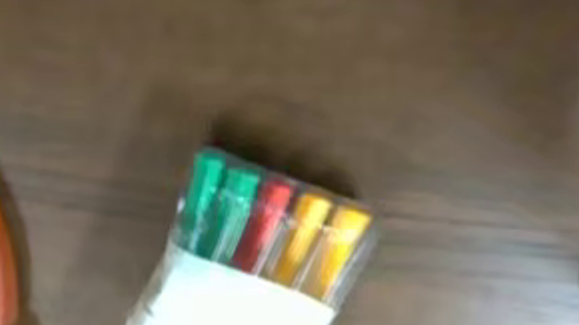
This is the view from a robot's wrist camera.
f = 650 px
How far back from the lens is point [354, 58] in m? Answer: Seen from the camera, point [354, 58] lies at a depth of 0.232 m.
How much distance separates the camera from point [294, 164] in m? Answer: The distance from the camera to point [294, 164] is 0.243 m.
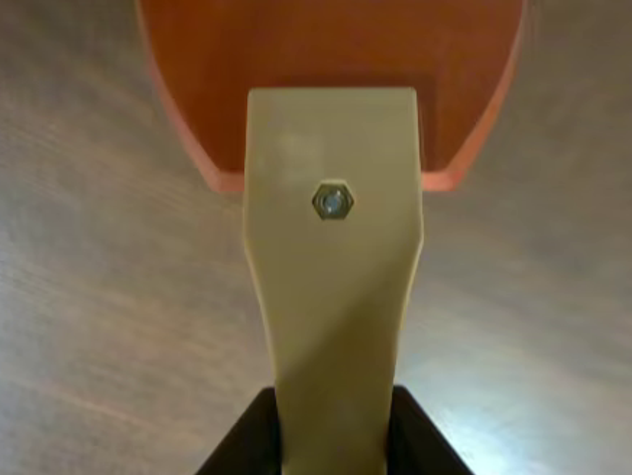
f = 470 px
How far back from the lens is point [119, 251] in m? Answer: Seen from the camera, point [119, 251] lies at a depth of 0.162 m.
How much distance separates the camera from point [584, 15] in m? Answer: The distance from the camera to point [584, 15] is 0.153 m.
